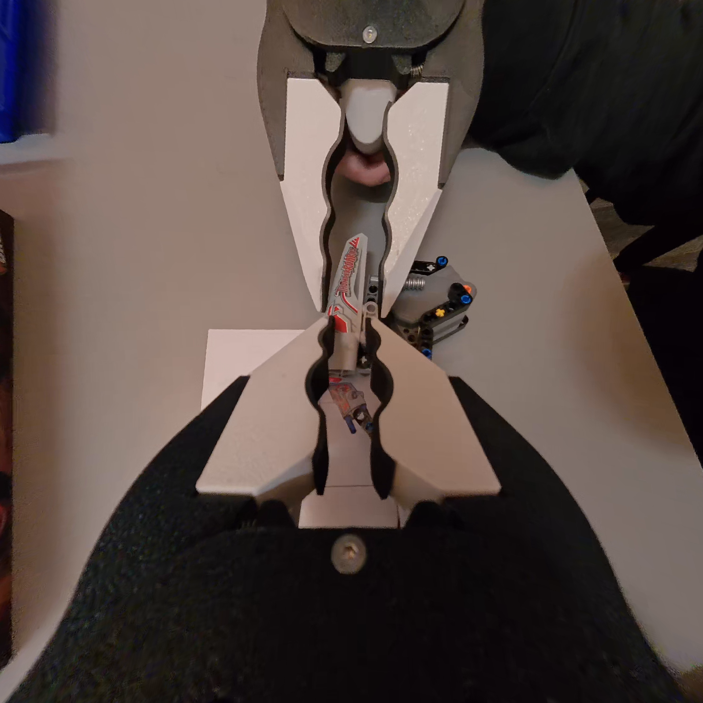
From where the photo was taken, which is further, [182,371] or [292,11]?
[182,371]

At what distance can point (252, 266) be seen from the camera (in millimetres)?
209

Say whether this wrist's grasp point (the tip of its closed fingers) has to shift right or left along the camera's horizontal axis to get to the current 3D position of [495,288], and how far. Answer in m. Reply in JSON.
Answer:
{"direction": "right", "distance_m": 0.107}

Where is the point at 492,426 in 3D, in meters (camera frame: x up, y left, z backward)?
(-0.020, -0.038, -0.079)

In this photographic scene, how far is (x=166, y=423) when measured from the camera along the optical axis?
18.2 cm

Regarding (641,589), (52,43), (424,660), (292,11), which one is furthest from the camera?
(52,43)

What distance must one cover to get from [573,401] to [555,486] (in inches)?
6.96

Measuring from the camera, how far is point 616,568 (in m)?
0.18

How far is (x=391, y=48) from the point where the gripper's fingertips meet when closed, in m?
0.12

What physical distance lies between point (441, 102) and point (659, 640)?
0.32 meters

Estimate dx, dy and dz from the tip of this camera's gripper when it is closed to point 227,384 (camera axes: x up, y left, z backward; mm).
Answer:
(-35, 80, -37)

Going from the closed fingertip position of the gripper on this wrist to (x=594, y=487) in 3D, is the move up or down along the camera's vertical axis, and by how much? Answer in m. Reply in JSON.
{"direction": "down", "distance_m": 0.103}

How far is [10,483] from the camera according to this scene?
0.17 metres

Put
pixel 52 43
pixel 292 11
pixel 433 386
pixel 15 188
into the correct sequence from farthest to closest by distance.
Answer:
1. pixel 52 43
2. pixel 15 188
3. pixel 292 11
4. pixel 433 386

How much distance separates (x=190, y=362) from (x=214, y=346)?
0.057 ft

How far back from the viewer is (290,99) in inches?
5.13

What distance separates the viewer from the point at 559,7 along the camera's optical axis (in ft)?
0.56

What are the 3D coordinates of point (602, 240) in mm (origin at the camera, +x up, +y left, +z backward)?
(89, -200, -235)

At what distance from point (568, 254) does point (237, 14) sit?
0.35m

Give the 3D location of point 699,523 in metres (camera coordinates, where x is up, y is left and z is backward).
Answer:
(-0.111, -0.225, -0.191)

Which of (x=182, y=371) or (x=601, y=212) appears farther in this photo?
(x=601, y=212)

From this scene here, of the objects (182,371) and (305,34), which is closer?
(305,34)

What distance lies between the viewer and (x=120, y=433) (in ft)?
0.58

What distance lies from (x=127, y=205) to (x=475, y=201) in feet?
0.86

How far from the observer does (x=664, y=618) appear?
0.580 ft

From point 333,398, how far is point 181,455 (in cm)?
12.5

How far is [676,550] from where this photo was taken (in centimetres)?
18.6
